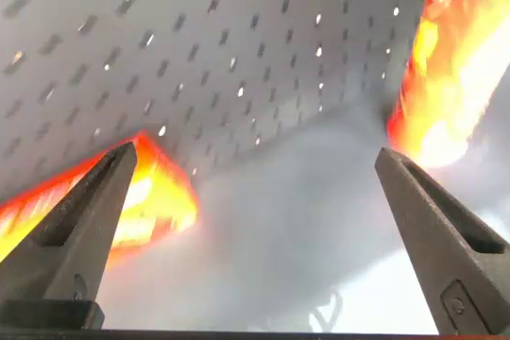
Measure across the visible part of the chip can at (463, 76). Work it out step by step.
Physical span ~ 6.4 cm
Edges: (412, 51), (493, 91)
Span in the image = sqrt((493 - 412)**2 + (91 - 51)**2) = 90 px
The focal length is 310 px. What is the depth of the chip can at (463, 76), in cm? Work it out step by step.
Distance = focal length * physical span / span in the image = 310 * 6.4 / 90 = 22.0 cm
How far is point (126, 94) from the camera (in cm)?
21.6
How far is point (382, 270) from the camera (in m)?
0.245
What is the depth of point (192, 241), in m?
0.293
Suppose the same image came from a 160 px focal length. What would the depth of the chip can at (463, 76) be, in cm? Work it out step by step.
Distance = focal length * physical span / span in the image = 160 * 6.4 / 90 = 11.4 cm
